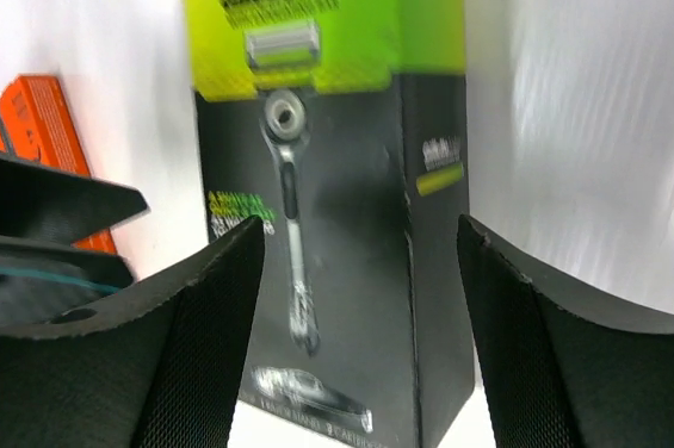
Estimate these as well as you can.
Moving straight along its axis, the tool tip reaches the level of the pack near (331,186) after 1.7 cm.
